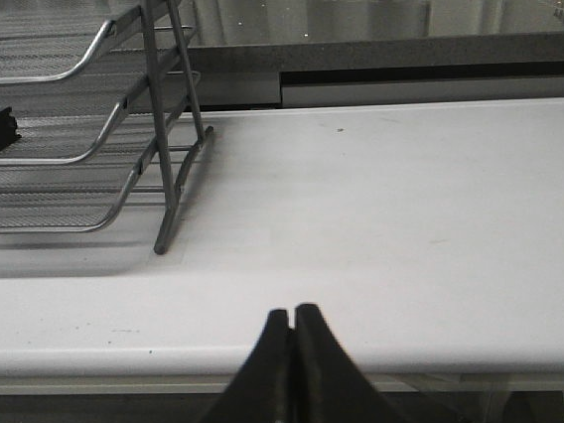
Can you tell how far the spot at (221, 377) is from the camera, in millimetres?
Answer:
About 347 millimetres.
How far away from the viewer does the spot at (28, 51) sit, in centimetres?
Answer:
Roughly 44.3 centimetres from the viewpoint.
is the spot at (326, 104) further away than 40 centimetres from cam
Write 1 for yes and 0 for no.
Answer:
1
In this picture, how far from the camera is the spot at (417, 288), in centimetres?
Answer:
I'd say 38.2 centimetres.
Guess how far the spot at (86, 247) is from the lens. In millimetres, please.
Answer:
456 millimetres.
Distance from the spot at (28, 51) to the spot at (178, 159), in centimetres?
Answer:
I'd say 18.9 centimetres.
